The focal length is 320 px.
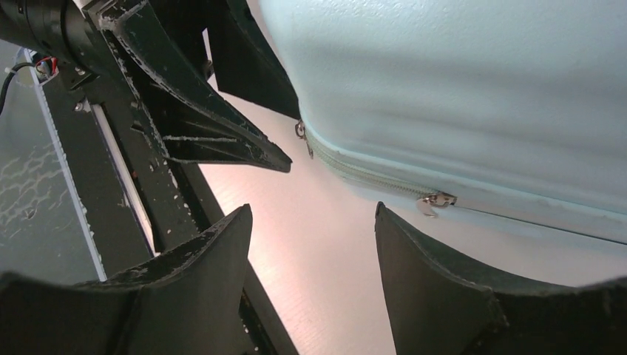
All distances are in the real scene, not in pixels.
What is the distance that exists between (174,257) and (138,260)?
30.9 cm

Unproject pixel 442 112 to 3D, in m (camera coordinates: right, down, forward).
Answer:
(0.042, -0.022, 0.106)

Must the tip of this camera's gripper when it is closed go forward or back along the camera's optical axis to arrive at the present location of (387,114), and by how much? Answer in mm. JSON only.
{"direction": "back", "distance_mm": 31}

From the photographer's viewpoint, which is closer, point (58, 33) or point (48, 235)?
point (58, 33)

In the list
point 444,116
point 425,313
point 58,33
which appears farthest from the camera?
point 58,33

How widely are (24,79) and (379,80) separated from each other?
1.940 feet

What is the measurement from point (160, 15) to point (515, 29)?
0.158 metres

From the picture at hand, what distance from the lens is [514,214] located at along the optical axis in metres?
0.167

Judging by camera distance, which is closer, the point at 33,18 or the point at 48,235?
the point at 33,18

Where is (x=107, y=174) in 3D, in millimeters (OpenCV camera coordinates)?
(-254, -3, 384)

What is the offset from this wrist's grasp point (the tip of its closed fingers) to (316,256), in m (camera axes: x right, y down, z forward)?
(0.002, 0.059, 0.160)

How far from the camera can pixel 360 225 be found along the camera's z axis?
30.7 cm

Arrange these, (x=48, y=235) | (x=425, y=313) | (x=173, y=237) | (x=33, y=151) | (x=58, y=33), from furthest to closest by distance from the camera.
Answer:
1. (x=33, y=151)
2. (x=48, y=235)
3. (x=173, y=237)
4. (x=58, y=33)
5. (x=425, y=313)

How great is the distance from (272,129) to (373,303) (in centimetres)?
20.7

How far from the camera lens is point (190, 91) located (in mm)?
159

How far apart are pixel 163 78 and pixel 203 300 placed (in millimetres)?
111

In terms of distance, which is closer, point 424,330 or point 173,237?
point 424,330

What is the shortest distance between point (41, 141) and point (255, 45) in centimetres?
40.3

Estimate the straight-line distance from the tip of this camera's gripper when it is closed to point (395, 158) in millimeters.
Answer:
49

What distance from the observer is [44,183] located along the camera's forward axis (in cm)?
40.5

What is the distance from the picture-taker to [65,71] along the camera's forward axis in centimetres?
44.4

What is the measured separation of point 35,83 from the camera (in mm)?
459

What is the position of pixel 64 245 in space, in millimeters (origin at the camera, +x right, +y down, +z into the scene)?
(-299, 80, 374)

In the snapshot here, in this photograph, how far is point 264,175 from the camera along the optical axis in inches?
13.55

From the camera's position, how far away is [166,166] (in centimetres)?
37.3

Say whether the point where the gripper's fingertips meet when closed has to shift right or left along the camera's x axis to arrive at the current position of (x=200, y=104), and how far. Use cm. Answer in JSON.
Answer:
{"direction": "left", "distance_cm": 5.8}

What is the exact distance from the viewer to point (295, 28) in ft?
0.315
